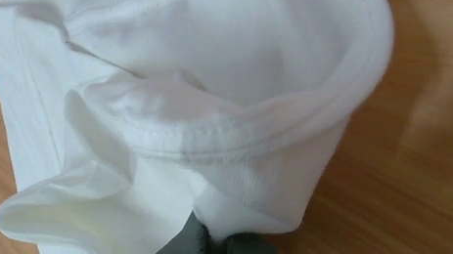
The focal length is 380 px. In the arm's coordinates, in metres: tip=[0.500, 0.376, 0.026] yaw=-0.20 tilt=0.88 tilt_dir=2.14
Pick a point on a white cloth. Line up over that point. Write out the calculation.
White cloth: pixel (182, 76)
Going straight down, the gripper lands at: (226, 207)
Gap right in the image ≈ -0.012 m
Gap up in the image ≈ 0.052 m
Image right, in the arm's axes = (cos(yaw), sin(yaw)) = (cos(-0.20), sin(-0.20)) = (0.980, -0.199)
Image up, in the arm's axes = (-sin(yaw), cos(yaw)) = (0.199, 0.980)
Move = gap right * image right + gap up * image up = -0.012 * (0.980, -0.199) + 0.052 * (0.199, 0.980) = (-0.001, 0.053) m
Target = tip + move = (0.500, 0.376) + (-0.001, 0.053) = (0.499, 0.429) m
Length of the move = sqrt((-0.001)^2 + 0.053^2) = 0.053 m
Lined up already (within 0.02 m)? 0.053 >= 0.02, so no
